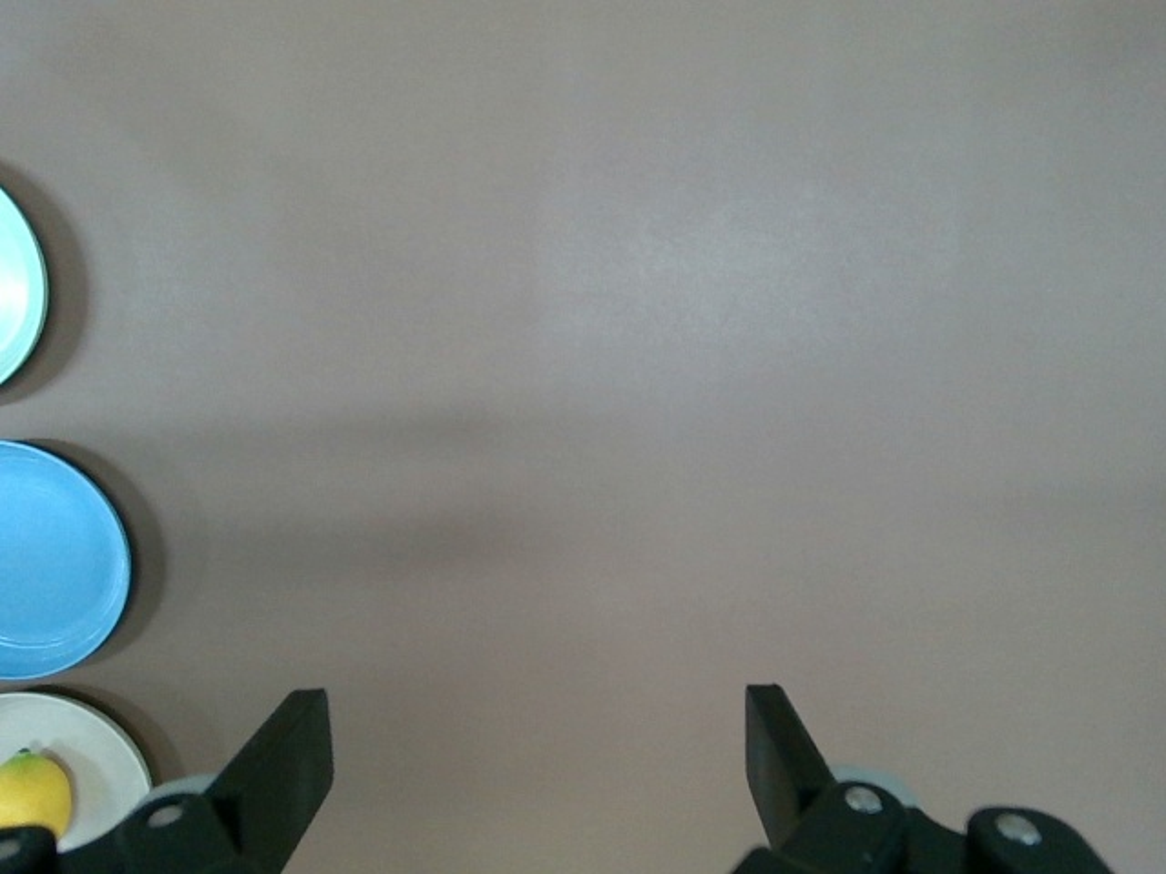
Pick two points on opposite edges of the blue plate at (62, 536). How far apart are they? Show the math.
Physical size ≈ 17.0 cm
Opposite edges: (65, 463), (65, 669)
Size in pixels = 669 - 463 = 206 px
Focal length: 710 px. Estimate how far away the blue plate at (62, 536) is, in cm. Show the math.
Distance from the camera = focal length × physical size / size in pixels = 710 × 17.0 / 206 = 58.6 cm
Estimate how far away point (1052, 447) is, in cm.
57.4
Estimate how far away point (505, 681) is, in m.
0.600
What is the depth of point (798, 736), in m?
0.125
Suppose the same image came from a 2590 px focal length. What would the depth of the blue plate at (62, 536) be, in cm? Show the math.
Distance from the camera = focal length × physical size / size in pixels = 2590 × 17.0 / 206 = 213.7 cm
